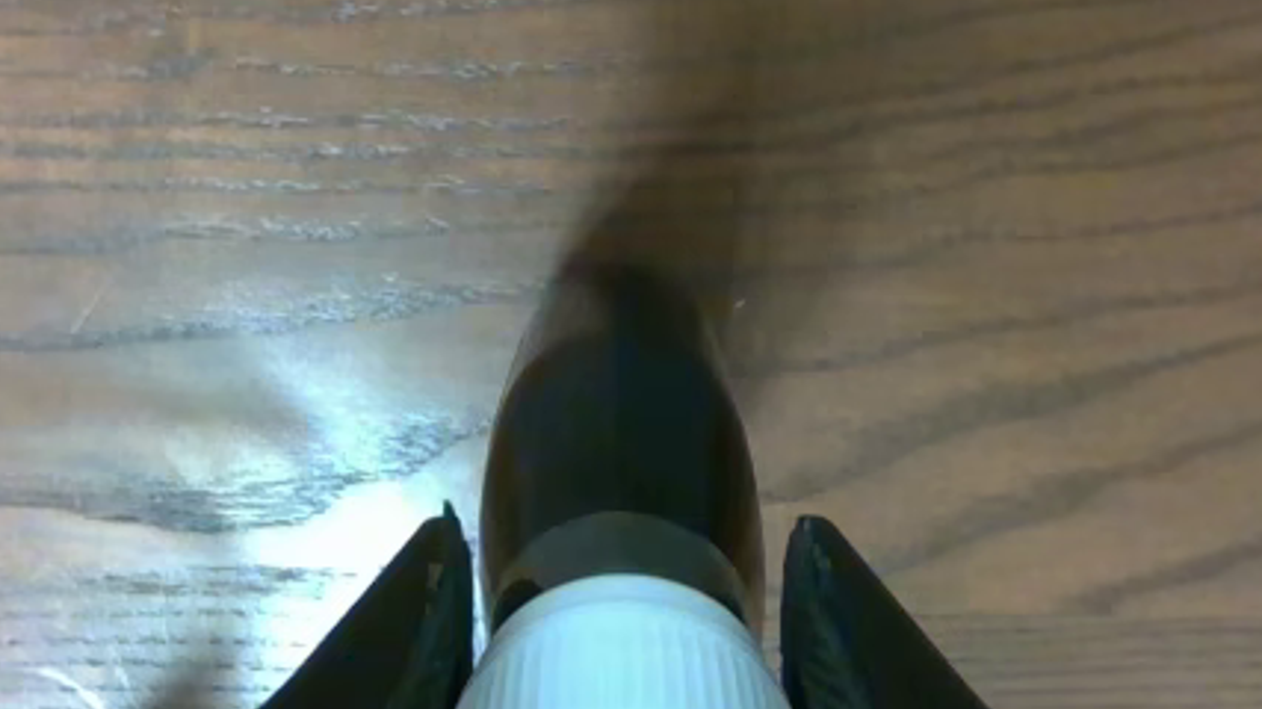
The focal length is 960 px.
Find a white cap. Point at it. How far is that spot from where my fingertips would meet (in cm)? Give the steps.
Where the fingertips would meet: at (627, 596), depth ~ 9.5 cm
White cap: at (622, 689), depth ~ 6.9 cm
Ahead = object depth - fingertip depth = 6.9 - 9.5 = -2.6 cm
Right of the fingertips ~ 0.0 cm
Down from the fingertips ~ -0.3 cm
Distance = sqrt(ahead**2 + right**2 + down**2) = sqrt((-2.6)**2 + 0.0**2 + (-0.3)**2) = 2.6 cm
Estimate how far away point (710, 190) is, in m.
0.172
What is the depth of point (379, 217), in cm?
17.2
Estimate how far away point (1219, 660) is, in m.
0.190
